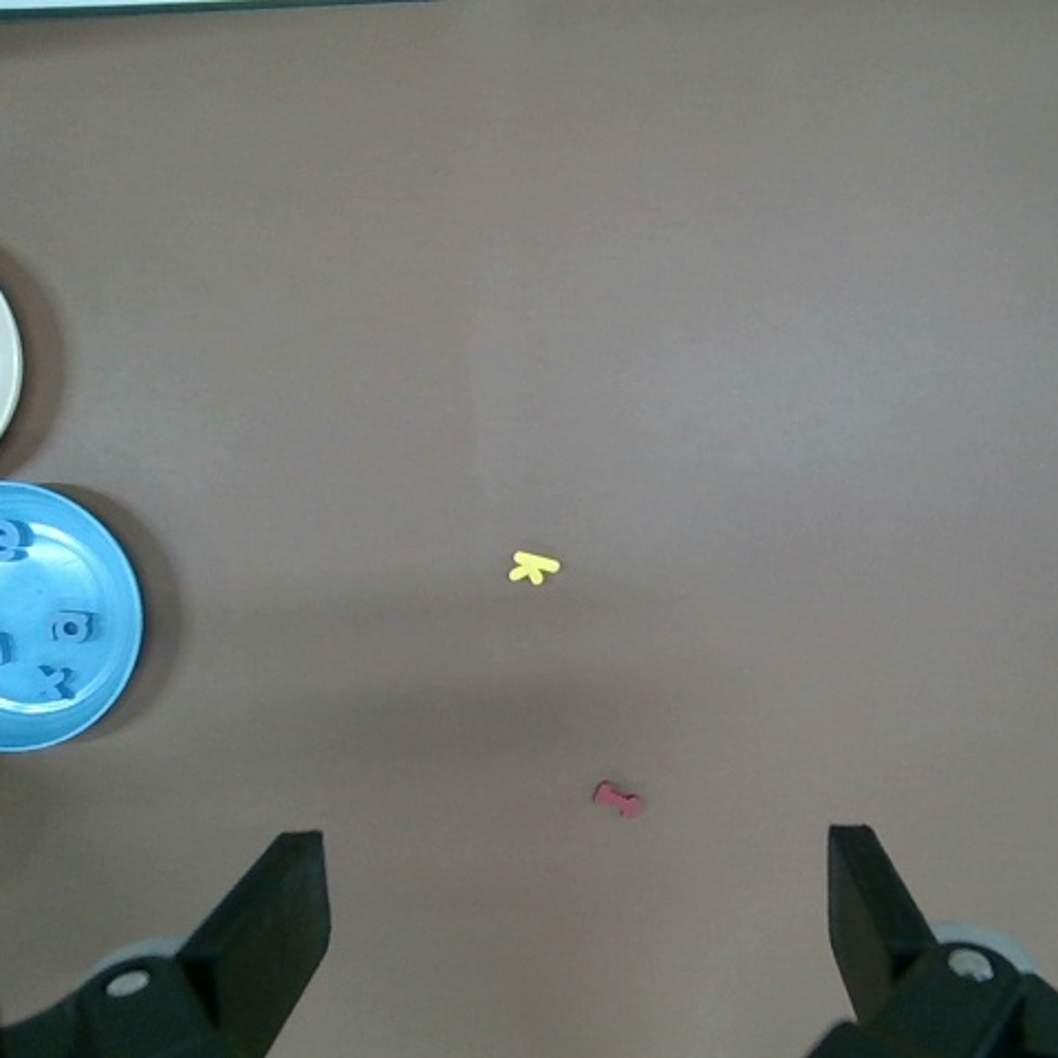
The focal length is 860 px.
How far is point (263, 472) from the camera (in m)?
0.632
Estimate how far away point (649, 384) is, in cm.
62.2
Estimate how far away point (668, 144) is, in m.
0.610
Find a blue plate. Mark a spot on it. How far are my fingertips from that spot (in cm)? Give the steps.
Where the fingertips would meet: at (576, 843), depth ≈ 16.4 cm
Blue plate: at (34, 607), depth ≈ 63.7 cm
Ahead = object depth - fingertip depth = 63.7 - 16.4 = 47.3 cm
Right of the fingertips ≈ -44.1 cm
Down from the fingertips ≈ -0.4 cm
Straight-line distance = √(ahead² + right² + down²) = √(47.3² + (-44.1)² + (-0.4)²) = 64.7 cm
